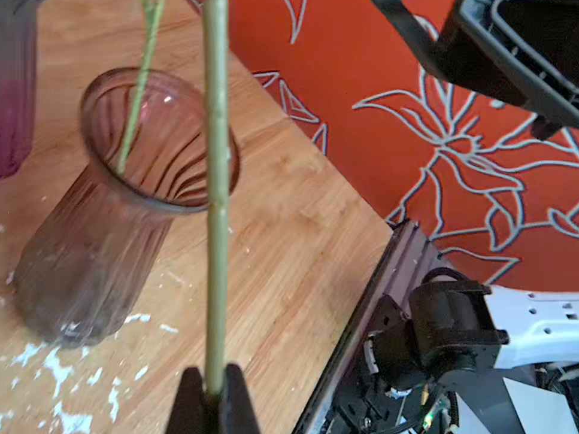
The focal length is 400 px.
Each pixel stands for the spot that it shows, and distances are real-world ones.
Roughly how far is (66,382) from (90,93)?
23.3cm

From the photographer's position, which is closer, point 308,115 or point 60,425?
point 60,425

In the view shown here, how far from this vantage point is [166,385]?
369 millimetres

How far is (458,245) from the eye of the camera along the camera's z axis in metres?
0.804

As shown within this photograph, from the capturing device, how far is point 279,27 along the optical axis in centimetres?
76.1

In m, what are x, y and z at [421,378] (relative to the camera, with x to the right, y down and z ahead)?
(0.136, 0.162, 0.511)

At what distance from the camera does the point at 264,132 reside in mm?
670

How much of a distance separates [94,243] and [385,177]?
644 mm

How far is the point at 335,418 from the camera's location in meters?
0.478

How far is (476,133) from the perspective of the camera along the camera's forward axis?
711 millimetres

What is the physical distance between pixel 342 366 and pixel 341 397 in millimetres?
35

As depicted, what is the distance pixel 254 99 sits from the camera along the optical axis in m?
0.703

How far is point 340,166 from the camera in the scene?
2.733 feet

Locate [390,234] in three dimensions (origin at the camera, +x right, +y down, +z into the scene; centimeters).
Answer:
(16.0, 2.2, 74.0)

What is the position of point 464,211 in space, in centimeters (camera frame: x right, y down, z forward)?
(28.7, -1.7, 77.3)

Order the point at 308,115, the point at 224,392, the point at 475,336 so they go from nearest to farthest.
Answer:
1. the point at 224,392
2. the point at 475,336
3. the point at 308,115

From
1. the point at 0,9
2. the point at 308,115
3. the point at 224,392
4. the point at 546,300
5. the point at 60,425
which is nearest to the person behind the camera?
the point at 224,392

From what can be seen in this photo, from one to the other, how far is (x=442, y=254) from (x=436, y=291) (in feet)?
1.190

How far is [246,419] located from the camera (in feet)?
0.254

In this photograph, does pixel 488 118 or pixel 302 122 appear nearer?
pixel 488 118

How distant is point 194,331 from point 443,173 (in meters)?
0.526

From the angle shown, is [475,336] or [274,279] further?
[274,279]

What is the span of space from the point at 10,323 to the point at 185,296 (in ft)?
0.554
